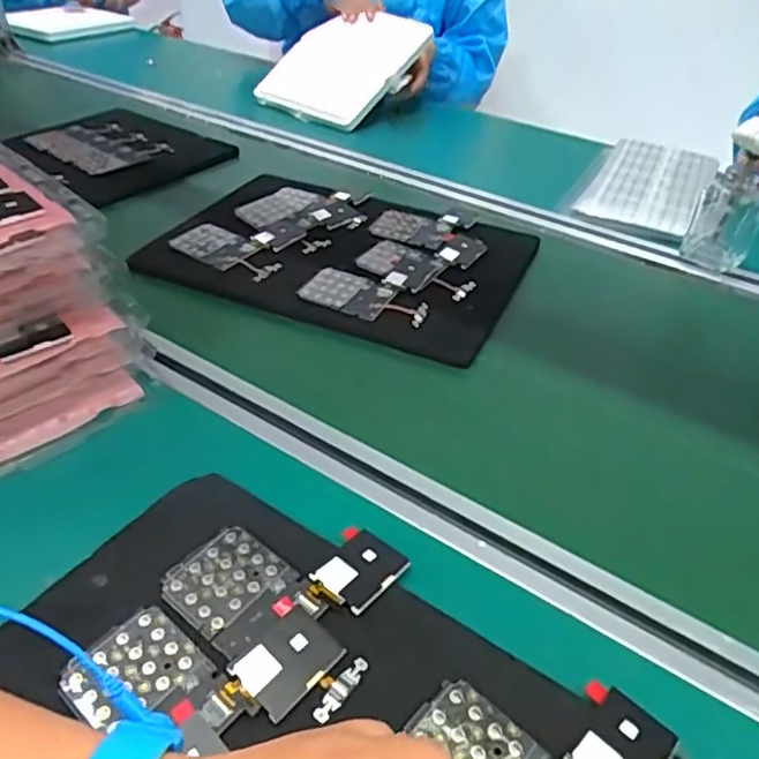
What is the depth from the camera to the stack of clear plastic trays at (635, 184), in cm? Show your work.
Edges: (570, 209), (718, 164)
Physical size across the view ≈ 19.7 cm
Size in the image = sqrt((718 - 570)^2 + (209 - 164)^2) = 155 px
Focal length ≈ 660 px
Distance = focal length * physical size / size in the image = 660 * 19.7 / 155 = 83.9 cm
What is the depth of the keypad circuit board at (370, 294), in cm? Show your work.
Edges: (308, 280), (424, 320)
Physical size across the view ≈ 11.0 cm
Size in the image = sqrt((424 - 308)^2 + (320 - 280)^2) = 123 px
Distance = focal length * physical size / size in the image = 660 * 11.0 / 123 = 59.0 cm
